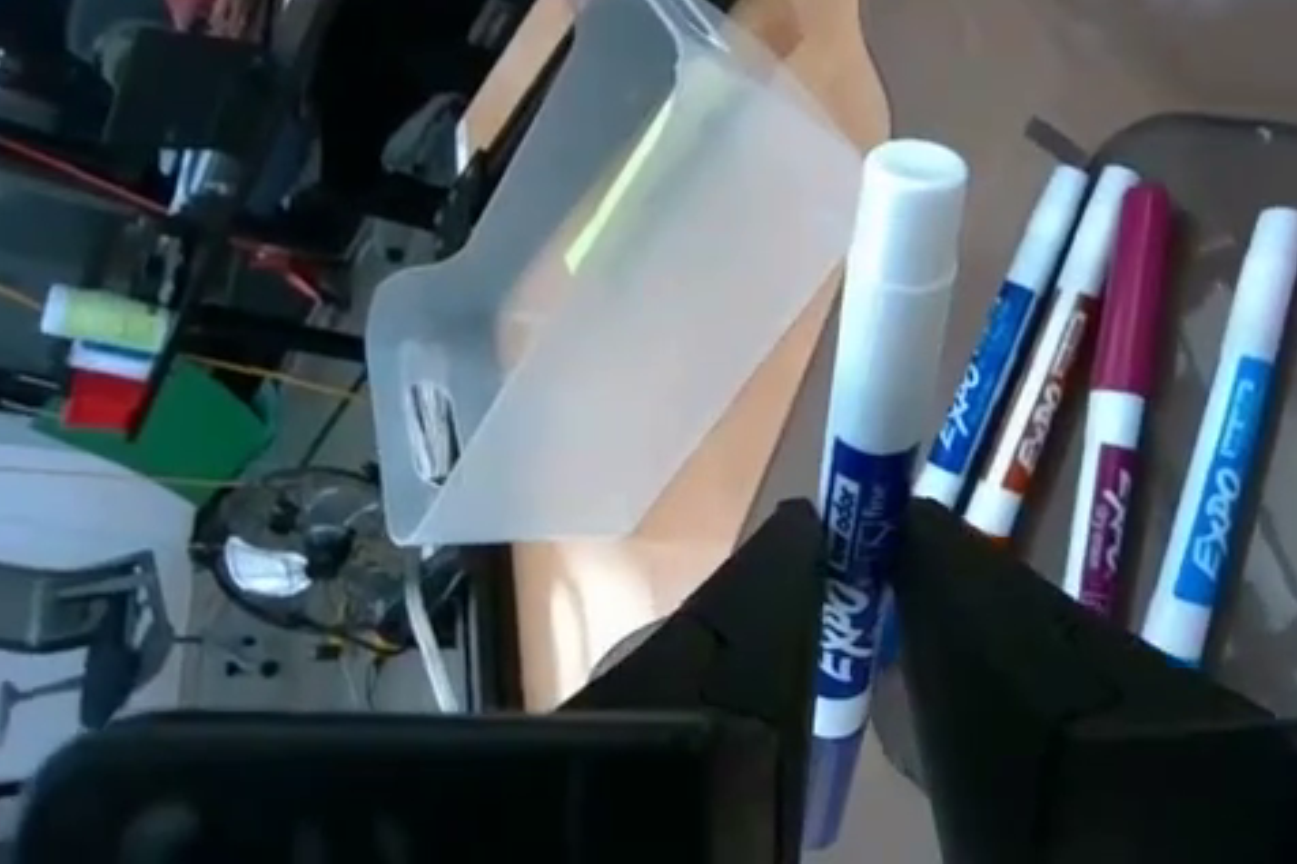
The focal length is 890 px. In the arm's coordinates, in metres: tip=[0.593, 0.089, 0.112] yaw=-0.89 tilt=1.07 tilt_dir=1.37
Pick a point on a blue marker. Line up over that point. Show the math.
Blue marker: pixel (876, 402)
Going straight down, the gripper lands at: (1200, 607)
Error right in the image ~ 0.019 m (measured parallel to the ground, though from here the point appears left of the landing spot)
Error up in the image ~ 0.008 m
Image right, in the arm's axes = (cos(yaw), sin(yaw)) = (cos(-0.89), sin(-0.89)) = (0.629, -0.777)
Image up, in the arm's axes = (-sin(yaw), cos(yaw)) = (0.777, 0.629)
Move = error right * image right + error up * image up = 0.019 * (0.629, -0.777) + 0.008 * (0.777, 0.629) = (0.018, -0.010) m
New position = tip + move = (0.593, 0.089) + (0.018, -0.010) = (0.611, 0.079) m
Length of the move = sqrt(0.018**2 + (-0.010)**2) = 0.021 m
Lined up before moving (within 0.02 m)? 0.021 >= 0.02, so no
